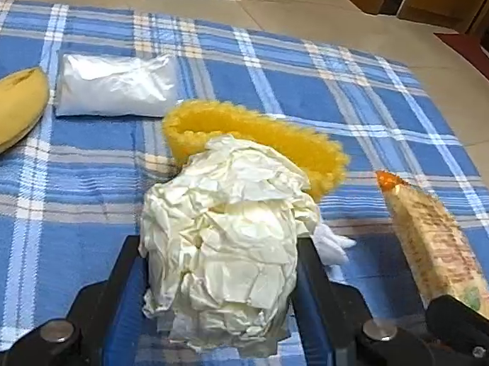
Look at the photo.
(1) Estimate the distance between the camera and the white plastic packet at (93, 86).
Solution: 230 millimeters.
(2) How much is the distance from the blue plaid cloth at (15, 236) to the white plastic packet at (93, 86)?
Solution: 93 millimeters.
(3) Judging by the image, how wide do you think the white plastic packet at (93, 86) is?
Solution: 33 millimeters.
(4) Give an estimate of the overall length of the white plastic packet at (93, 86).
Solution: 70 millimeters.
